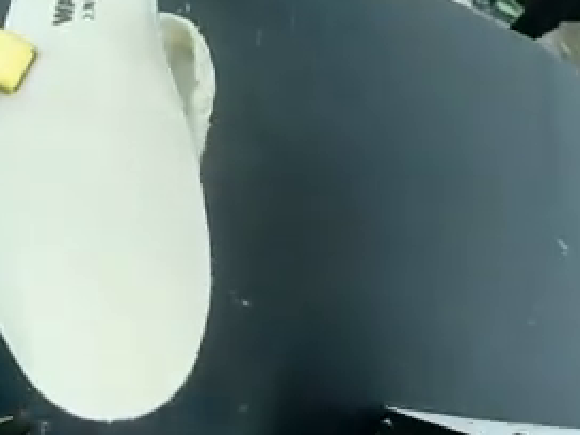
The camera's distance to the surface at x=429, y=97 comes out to 36.0 centimetres.
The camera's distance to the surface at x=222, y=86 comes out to 33.1 centimetres.
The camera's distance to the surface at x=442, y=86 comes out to 36.4 centimetres.
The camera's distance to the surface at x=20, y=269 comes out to 12.9 centimetres.
